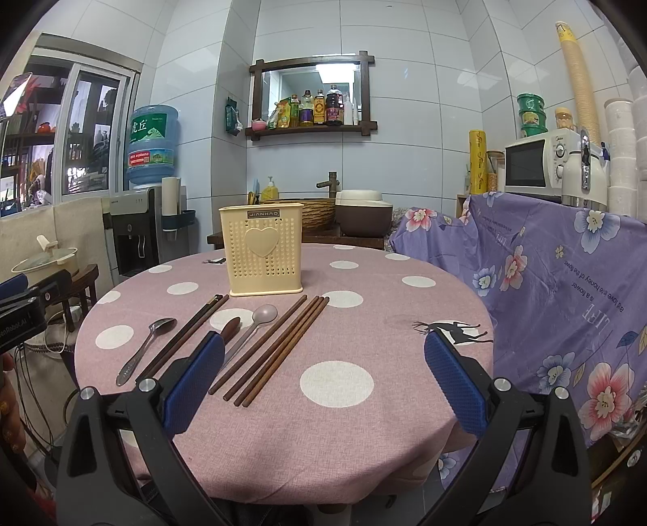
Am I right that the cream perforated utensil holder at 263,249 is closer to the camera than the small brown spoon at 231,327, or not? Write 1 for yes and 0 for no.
0

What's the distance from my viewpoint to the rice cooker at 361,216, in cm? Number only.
92.8

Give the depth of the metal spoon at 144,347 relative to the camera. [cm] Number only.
24.4

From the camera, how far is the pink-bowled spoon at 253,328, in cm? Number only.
31.0

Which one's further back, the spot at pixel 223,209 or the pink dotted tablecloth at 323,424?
spot at pixel 223,209

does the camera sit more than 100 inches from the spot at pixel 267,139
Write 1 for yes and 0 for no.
0

